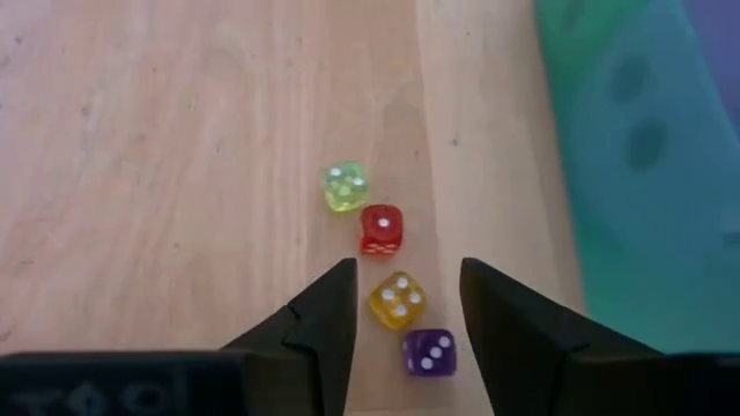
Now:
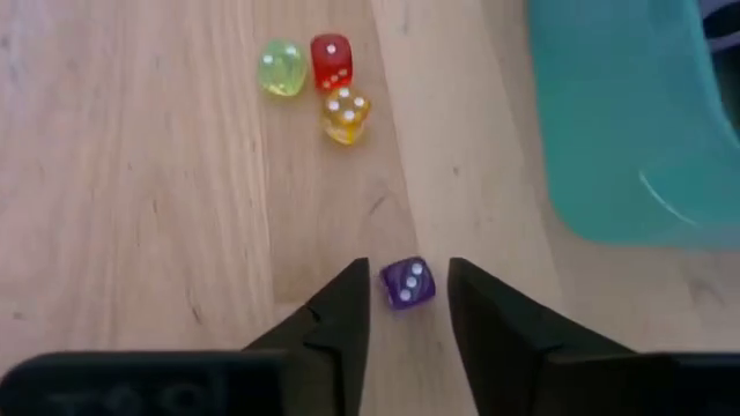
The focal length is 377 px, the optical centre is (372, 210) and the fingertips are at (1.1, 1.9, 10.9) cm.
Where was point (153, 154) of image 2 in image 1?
[201, 239]
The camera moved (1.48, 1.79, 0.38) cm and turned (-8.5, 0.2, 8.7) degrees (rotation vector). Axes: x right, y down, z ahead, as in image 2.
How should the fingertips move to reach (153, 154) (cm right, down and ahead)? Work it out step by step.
In image 1: (201, 239)
Lens distortion: small
With the camera's turn undone = (201, 239) rotated by (8.5, -0.2, -8.7) degrees = (202, 209)
Disparity in y = 209 − 154 = 55 px
Pixels from centre = 209 − 210 = -1 px
Depth = (focal length × move down − pixels from centre × move ahead) / disparity = (377 × 1.79 − (-1) × 0.38) / 55 = (674.83 − (-0.38)) / 55 = 675.21 / 55 = 12.3 cm
Right of the camera = (x − centre x) × depth / focal length = (153 − 372) × 12.3 / 377 = -7.1 cm
Down from the camera = (y − centre y) × depth / focal length = (154 − 210) × 12.3 / 377 = -1.8 cm
Offset = (right, down, depth) − fingertips = (-7.1, -1.8, 12.3) − (1.1, 1.9, 10.9) = (-8.2, -3.7, 1.4) cm
Would closing now pinch that exact spot? no
